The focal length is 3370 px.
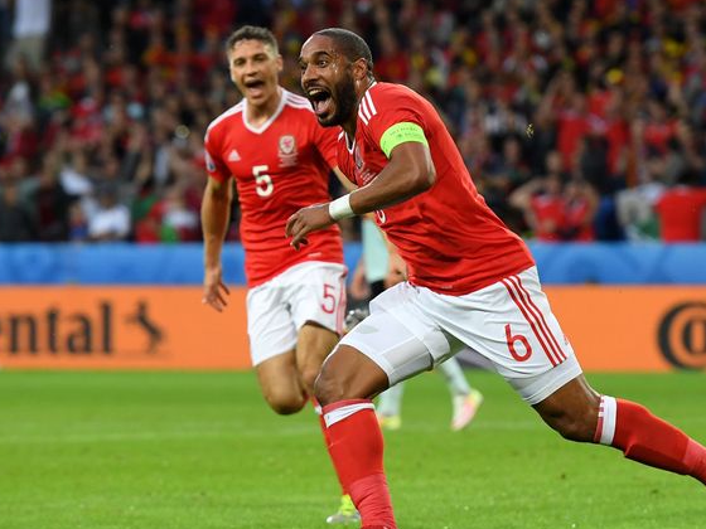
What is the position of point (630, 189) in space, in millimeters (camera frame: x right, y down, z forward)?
(3451, -931, 41783)

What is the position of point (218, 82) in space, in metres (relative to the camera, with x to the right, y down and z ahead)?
(-2.00, -2.71, 50.08)

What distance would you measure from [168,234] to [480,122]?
451cm

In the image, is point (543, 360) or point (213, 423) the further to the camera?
point (213, 423)

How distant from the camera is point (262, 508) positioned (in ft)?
58.0

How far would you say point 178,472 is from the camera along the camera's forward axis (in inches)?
830

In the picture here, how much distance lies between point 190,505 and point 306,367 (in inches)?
37.7

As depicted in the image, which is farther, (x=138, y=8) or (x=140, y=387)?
(x=138, y=8)

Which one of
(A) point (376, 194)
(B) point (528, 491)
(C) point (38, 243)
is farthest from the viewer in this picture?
(C) point (38, 243)

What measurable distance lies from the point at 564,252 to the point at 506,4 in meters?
12.5

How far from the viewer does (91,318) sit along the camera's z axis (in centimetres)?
4119

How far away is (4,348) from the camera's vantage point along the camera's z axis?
136ft

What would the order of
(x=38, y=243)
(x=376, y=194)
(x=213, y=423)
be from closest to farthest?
(x=376, y=194) < (x=213, y=423) < (x=38, y=243)

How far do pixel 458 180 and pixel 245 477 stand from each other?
23.9 feet

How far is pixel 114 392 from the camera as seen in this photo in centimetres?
3499

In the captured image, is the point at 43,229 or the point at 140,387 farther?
the point at 43,229

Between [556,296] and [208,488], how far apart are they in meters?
19.4

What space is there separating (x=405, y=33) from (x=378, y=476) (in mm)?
38256

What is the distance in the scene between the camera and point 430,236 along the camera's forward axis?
13521 millimetres

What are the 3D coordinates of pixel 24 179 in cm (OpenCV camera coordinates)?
(-449, -116, 4614)

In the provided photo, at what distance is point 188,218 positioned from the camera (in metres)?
43.9

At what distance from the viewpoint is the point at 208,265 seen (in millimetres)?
19039

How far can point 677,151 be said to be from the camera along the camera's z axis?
1644 inches
